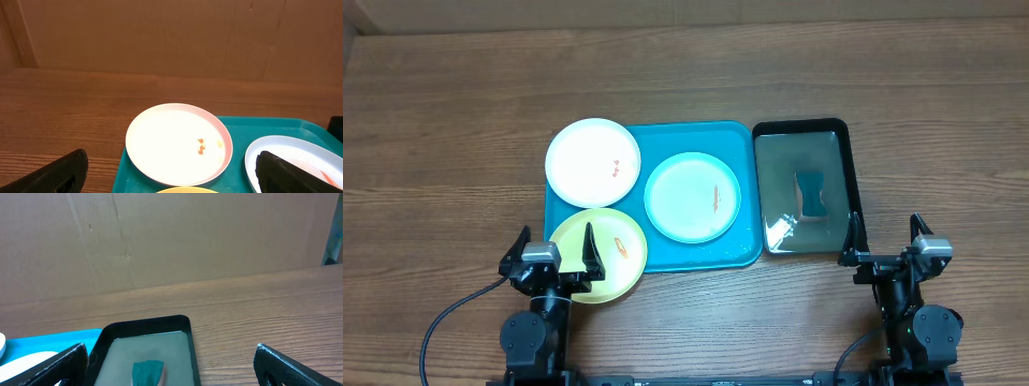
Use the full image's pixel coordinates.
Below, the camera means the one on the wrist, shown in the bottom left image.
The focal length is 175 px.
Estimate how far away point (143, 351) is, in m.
0.35
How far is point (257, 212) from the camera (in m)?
0.54
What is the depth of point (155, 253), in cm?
60.0
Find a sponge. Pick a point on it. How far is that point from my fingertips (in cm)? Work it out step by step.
Where the fingertips would meet: pixel (169, 352), depth: about 9.5 cm
Sponge: pixel (147, 372), depth: about 26.5 cm
Forward = object depth - fingertip depth = 26.5 - 9.5 = 17.0 cm
Right of the fingertips: about -3.4 cm
Down from the fingertips: about 9.4 cm
Total distance = sqrt(forward^2 + right^2 + down^2) = sqrt(17.0^2 + (-3.4)^2 + 9.4^2) = 19.7 cm
